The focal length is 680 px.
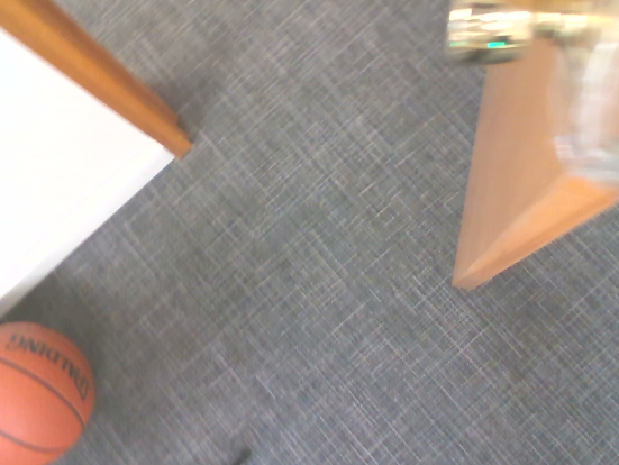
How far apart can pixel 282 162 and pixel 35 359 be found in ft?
1.68

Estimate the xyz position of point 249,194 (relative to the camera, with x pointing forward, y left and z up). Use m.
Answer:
(1.215, 0.106, 0.067)

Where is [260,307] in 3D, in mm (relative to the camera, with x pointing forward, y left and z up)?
(1190, 86, -130)

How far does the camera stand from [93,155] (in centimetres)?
106.0

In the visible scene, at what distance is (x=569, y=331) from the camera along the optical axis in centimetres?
111.3

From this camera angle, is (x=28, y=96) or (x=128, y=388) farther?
(x=128, y=388)

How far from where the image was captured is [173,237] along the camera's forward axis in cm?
122.6

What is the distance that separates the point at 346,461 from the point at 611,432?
42.3cm

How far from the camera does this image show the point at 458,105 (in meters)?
1.18

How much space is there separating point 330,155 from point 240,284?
0.912 feet

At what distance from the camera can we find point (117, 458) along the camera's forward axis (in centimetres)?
119.7

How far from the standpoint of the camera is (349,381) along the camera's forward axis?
3.785ft

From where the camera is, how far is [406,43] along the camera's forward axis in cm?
120.7

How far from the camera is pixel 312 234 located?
1191 millimetres

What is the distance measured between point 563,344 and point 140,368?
71.5cm

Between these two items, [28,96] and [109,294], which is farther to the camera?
[109,294]

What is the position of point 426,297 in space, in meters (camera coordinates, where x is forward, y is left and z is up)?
(1.151, -0.197, -0.109)

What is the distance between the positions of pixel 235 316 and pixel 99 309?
0.816ft

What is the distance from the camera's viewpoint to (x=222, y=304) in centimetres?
120.0

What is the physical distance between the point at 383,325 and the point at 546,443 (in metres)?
0.31
